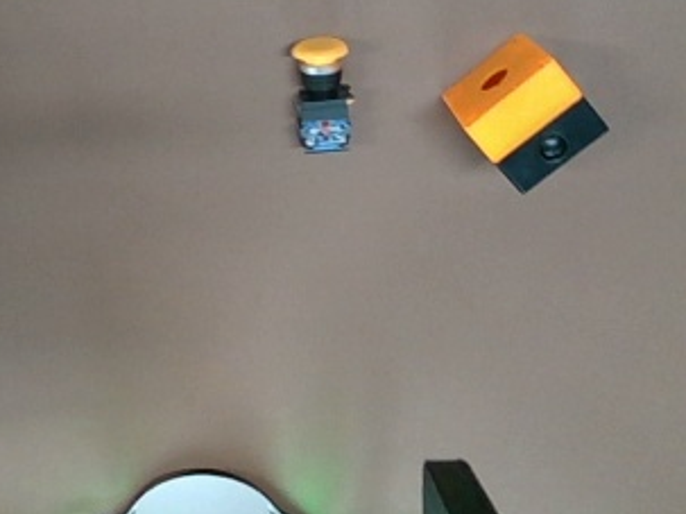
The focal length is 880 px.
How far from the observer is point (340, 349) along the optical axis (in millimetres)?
742

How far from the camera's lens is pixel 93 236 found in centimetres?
67.0

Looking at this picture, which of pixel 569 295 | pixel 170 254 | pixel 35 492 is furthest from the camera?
pixel 35 492

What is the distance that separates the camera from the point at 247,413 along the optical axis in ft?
2.51

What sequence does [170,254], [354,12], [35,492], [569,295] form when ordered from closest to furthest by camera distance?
1. [354,12]
2. [170,254]
3. [569,295]
4. [35,492]

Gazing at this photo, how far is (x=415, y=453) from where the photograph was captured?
80.1 cm

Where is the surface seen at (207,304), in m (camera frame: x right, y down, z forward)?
(-0.110, 0.038, 0.709)

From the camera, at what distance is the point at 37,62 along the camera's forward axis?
1.962 ft

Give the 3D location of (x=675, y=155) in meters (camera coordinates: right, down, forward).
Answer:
(0.245, -0.078, 0.684)

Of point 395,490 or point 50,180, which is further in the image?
point 395,490

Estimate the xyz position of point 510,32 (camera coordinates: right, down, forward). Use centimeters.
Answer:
(11.7, -15.9, 62.5)

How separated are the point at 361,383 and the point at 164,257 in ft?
0.66

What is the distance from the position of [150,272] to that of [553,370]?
344mm

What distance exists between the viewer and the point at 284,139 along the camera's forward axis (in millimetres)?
648

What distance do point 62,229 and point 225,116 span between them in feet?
0.52

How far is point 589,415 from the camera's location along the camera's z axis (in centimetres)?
79.6

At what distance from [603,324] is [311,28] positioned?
0.35 m

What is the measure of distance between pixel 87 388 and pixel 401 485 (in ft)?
0.96

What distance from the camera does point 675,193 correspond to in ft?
2.29

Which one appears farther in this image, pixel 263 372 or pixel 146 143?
pixel 263 372

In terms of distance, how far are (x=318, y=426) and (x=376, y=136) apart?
0.27 m

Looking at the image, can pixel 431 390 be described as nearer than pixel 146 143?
No

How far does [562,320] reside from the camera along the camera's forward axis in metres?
0.75
